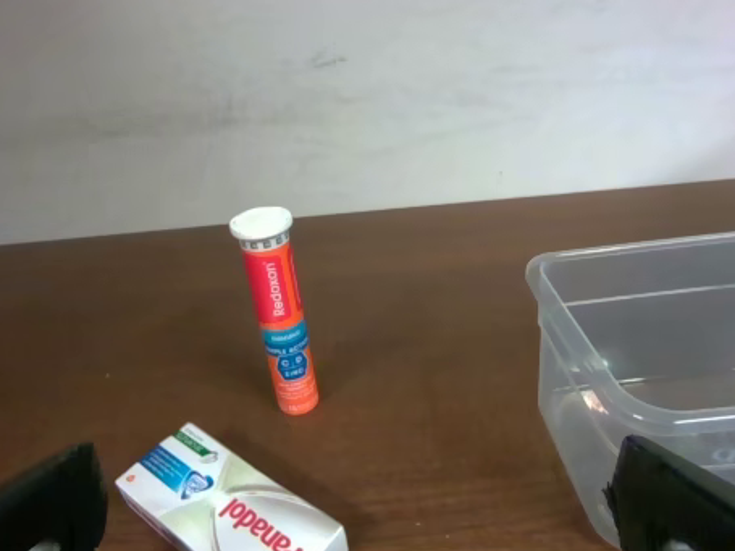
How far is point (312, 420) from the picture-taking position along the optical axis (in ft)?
1.106

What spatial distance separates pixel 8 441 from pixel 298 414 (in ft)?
0.644

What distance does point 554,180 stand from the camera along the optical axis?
608 millimetres

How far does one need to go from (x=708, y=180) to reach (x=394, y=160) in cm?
36.4

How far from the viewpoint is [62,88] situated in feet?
1.830

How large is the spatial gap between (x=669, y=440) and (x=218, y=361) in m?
0.308

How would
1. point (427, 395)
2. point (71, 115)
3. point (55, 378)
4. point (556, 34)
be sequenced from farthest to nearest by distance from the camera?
point (71, 115) > point (556, 34) > point (55, 378) > point (427, 395)

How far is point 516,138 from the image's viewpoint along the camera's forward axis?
1.917 feet

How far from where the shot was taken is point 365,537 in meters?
0.263

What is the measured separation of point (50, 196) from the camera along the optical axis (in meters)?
0.616

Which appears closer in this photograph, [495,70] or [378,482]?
[378,482]

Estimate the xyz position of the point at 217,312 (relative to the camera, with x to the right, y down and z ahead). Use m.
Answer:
(-0.133, 0.033, 0.462)

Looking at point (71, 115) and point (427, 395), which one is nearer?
point (427, 395)

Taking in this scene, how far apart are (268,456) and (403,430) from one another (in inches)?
3.27

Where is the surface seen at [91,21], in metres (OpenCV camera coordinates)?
(-0.280, -0.257, 0.527)

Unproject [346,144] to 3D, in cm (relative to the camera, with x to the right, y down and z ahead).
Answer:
(-2.4, -14.6, 58.8)

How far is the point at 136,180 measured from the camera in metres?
0.606

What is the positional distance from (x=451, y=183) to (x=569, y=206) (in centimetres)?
13.3

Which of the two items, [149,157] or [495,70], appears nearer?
[495,70]

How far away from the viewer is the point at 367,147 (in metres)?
0.589

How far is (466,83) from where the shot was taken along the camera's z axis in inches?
21.91

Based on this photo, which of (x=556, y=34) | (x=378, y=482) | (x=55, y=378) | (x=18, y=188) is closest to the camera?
(x=378, y=482)

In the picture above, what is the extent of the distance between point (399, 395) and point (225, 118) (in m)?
0.380
